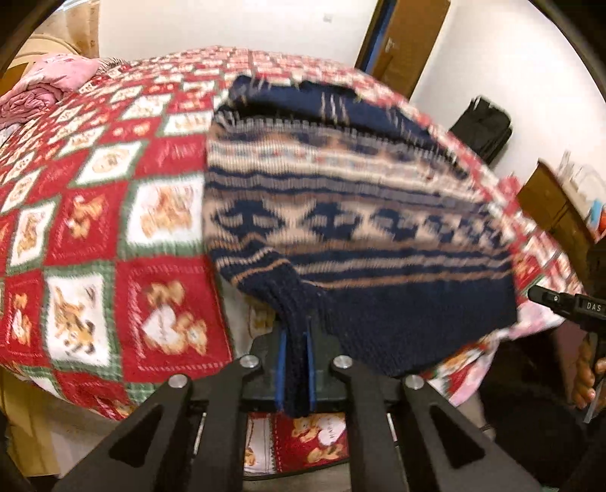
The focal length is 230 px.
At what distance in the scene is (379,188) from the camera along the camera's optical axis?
236mm

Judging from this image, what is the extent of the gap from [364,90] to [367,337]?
80.2 cm

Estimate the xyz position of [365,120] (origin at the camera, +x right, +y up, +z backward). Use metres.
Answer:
(0.113, 0.223, -0.318)

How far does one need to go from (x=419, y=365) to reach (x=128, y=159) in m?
0.36

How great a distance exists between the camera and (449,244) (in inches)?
8.91

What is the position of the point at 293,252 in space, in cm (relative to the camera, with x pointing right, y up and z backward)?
(-0.2, 0.4, -17.2)

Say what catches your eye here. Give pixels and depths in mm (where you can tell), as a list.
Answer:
- wooden door (409, 38)
- navy knitted sweater (360, 227): 200 mm
- black bag (481, 125)

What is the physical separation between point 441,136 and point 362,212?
0.58 metres

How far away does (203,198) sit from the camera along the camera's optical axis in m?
0.19

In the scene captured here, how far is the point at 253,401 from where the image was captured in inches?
2.53

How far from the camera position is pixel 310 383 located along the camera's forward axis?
0.07 metres

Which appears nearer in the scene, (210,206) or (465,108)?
(210,206)

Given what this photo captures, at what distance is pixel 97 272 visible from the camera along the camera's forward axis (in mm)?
133

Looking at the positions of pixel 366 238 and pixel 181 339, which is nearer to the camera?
pixel 181 339

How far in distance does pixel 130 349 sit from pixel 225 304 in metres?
0.08

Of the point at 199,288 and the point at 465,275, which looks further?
the point at 465,275

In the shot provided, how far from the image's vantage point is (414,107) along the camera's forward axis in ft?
2.26

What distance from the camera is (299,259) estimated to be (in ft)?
0.56
